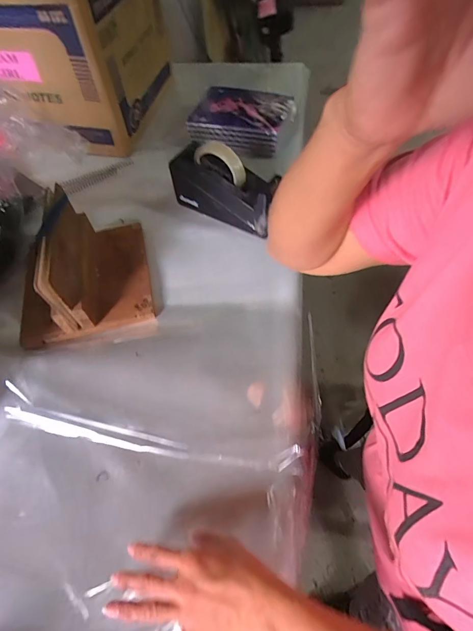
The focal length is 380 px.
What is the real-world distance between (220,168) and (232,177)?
2.4cm

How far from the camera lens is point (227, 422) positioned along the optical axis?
1.608 ft

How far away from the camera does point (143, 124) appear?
0.83m

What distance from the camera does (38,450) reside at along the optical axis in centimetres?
47.3

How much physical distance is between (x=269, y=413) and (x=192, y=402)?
0.339ft

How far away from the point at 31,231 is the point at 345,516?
1.11 m

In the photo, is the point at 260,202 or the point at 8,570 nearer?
the point at 8,570

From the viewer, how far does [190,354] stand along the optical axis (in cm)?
54.5

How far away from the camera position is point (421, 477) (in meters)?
0.23

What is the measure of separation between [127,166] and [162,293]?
1.103 ft

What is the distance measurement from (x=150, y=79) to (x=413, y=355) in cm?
92.5

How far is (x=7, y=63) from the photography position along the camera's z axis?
2.251ft

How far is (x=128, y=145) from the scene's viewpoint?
80.1cm

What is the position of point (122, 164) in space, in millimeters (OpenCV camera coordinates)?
(-235, -311, 774)

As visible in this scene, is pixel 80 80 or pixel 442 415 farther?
pixel 80 80

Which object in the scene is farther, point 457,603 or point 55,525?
point 55,525

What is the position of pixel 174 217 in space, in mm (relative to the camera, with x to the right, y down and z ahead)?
(-113, -178, 684)

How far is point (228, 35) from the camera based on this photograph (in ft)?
7.72

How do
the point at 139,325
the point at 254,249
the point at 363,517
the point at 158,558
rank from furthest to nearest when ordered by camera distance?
the point at 363,517, the point at 254,249, the point at 139,325, the point at 158,558

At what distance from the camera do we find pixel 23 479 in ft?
1.51

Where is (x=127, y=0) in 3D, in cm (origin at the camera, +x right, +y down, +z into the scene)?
(-20.3, -58.5, 69.8)

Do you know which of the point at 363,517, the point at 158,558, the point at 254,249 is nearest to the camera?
the point at 158,558

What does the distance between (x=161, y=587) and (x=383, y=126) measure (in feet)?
1.31
